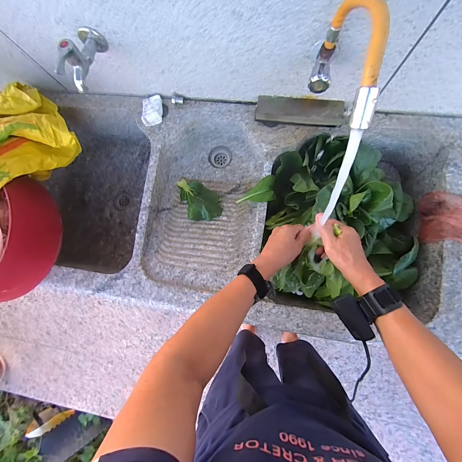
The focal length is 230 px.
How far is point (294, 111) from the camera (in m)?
0.539
